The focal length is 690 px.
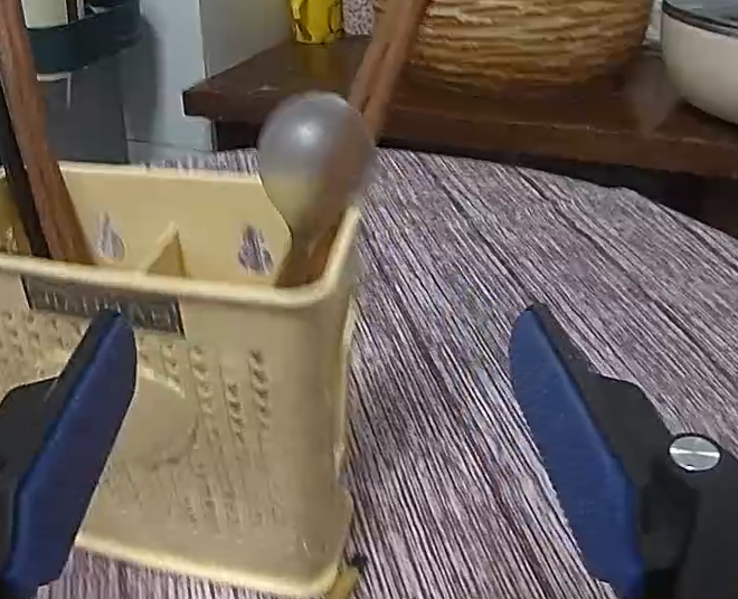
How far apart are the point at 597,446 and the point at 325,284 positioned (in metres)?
0.102

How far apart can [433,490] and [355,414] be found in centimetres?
6.5

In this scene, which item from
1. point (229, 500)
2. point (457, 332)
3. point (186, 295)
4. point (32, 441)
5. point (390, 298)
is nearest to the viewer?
point (32, 441)

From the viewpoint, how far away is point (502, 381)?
14.68 inches

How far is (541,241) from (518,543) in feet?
0.881

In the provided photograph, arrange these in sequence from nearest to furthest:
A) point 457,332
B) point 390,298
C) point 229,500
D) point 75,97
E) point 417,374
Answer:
point 229,500, point 417,374, point 457,332, point 390,298, point 75,97

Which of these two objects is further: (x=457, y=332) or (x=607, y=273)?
(x=607, y=273)

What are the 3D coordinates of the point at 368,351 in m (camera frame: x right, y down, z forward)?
(0.000, 0.030, 0.393)

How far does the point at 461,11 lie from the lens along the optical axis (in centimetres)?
70.5

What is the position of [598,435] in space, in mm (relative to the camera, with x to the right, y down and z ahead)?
(31, 19, 89)

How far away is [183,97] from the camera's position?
33.63 inches

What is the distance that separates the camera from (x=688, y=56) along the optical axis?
2.157 feet

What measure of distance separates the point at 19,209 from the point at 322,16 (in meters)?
0.893

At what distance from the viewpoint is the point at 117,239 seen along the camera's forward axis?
252 millimetres

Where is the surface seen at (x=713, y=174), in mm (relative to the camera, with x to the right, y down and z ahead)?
(372, -115, 665)

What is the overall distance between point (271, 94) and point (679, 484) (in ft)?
2.689

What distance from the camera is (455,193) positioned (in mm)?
566

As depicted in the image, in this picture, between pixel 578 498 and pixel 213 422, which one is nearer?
pixel 578 498

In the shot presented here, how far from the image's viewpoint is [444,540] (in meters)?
0.287

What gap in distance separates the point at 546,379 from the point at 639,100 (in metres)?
0.763

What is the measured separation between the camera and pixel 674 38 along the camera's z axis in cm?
67.1

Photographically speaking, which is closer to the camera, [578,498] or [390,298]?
[578,498]

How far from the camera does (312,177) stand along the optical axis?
20.7 centimetres
